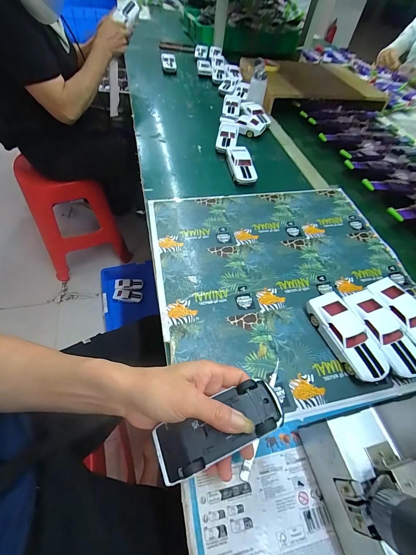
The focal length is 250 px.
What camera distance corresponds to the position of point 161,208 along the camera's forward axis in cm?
51.9

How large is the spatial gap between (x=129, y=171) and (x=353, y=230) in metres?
0.89

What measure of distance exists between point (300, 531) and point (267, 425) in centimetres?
11.5

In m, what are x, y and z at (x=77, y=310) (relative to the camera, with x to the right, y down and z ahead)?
(-0.607, 0.153, 1.169)

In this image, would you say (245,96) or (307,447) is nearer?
(307,447)

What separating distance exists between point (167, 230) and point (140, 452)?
0.61 metres

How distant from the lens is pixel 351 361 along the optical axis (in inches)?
13.38

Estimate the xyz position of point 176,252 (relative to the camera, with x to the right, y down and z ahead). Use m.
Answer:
(-0.057, -0.045, 0.453)

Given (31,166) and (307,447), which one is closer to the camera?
(307,447)

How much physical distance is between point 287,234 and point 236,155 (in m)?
0.25

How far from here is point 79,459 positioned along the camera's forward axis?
395mm

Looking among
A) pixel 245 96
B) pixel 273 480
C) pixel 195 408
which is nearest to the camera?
pixel 195 408

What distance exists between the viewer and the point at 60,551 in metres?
0.33

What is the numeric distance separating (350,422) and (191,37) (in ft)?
6.50

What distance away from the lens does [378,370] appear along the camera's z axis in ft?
1.09

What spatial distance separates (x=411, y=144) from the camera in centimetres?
70.6

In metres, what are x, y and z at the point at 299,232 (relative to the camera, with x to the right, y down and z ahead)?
(0.185, -0.090, 0.506)

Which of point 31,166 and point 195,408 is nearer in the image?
point 195,408

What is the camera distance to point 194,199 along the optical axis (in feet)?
1.79

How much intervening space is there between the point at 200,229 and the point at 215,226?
1.24 inches

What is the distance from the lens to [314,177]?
653 mm

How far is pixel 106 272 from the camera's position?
4.166ft

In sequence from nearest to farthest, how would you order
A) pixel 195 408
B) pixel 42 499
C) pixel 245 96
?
pixel 195 408 < pixel 42 499 < pixel 245 96
